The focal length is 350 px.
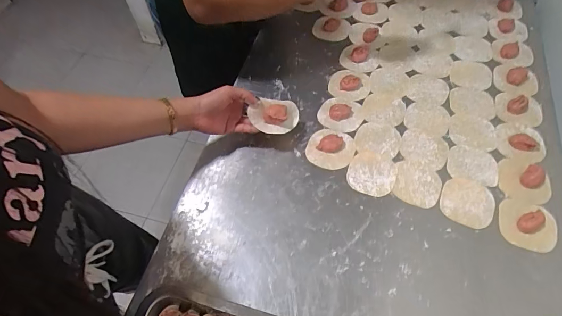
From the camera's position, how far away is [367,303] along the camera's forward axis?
475 millimetres

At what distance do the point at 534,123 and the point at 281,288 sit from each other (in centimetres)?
53.0

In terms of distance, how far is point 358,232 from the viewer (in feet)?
1.715

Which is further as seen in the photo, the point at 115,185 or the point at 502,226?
the point at 115,185

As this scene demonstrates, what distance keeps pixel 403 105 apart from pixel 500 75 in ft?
0.698

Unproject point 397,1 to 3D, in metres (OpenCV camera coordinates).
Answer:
(0.265, -0.357, 0.793)

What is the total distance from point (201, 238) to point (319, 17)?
538 millimetres

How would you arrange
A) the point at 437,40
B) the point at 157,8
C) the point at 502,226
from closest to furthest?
the point at 502,226, the point at 437,40, the point at 157,8

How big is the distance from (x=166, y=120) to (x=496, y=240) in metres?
0.513

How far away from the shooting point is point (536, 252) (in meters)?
0.502

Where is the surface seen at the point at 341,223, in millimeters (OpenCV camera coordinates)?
(92, 100, 529)

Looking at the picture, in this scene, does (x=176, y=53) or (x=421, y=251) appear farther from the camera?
(x=176, y=53)

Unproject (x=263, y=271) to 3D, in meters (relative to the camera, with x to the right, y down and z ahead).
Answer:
(-0.025, 0.161, 0.494)

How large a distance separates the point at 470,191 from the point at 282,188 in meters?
0.298

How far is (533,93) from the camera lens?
0.659 meters

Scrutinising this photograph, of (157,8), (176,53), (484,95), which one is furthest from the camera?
(176,53)

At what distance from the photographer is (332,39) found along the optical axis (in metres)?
0.763

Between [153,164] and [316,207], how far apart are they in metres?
1.132

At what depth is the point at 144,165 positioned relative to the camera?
1.498 m

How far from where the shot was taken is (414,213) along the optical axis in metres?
0.536

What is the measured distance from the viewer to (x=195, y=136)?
1.420m

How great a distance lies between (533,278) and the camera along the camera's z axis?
1.578 feet

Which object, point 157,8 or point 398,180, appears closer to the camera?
point 398,180
